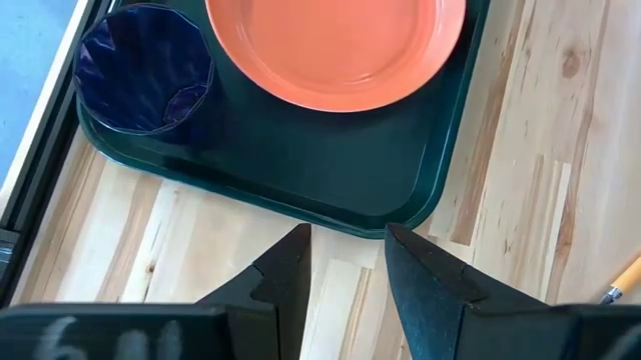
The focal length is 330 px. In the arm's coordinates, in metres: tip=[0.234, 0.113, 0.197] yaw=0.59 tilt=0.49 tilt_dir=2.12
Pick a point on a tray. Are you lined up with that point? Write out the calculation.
Tray: pixel (346, 170)
Where the gripper would land: (329, 232)
Gap right in the picture ≈ 0.016 m
Gap up in the picture ≈ 0.060 m
Picture right, in the arm's axes = (cos(yaw), sin(yaw)) = (cos(0.59), sin(0.59)) = (0.831, 0.556)
Picture up, in the arm's axes = (-sin(yaw), cos(yaw)) = (-0.556, 0.831)
Move = gap right × picture right + gap up × picture up = 0.016 × (0.831, 0.556) + 0.060 × (-0.556, 0.831) = (-0.020, 0.059) m
Goal = tip + move = (0.234, 0.113) + (-0.020, 0.059) = (0.214, 0.172) m
Length of the move = √((-0.020)² + 0.059²) = 0.062 m
Lined up (within 0.02 m)? 0.062 ≥ 0.02, so no
